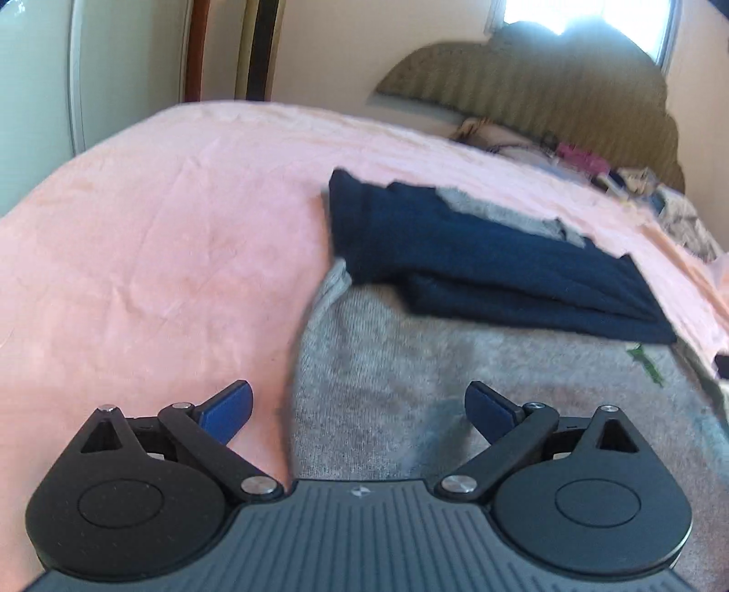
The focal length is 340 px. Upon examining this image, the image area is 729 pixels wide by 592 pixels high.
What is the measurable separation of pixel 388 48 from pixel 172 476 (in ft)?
4.66

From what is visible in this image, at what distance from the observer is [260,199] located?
0.27m

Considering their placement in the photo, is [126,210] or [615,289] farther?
[615,289]

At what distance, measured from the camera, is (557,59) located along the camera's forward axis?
99.3 cm

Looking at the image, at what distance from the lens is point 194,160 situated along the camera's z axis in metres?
0.31

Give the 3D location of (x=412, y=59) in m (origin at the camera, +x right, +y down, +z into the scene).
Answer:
(0.204, -0.936, 1.059)

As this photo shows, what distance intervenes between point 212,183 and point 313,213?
0.10 metres

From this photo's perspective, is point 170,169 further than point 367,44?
No

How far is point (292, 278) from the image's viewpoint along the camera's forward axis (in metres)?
0.21

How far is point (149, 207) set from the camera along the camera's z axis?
0.23m

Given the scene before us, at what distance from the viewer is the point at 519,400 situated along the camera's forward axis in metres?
0.17

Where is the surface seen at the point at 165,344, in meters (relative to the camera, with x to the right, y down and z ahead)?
(-0.097, 0.021, 0.150)

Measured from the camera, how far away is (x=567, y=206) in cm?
48.1

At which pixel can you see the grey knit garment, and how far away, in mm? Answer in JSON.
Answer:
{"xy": [410, 392], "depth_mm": 158}

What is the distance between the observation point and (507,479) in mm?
59

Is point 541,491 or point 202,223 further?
point 202,223

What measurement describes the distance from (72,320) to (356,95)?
1.33 m

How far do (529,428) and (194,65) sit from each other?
1.53m
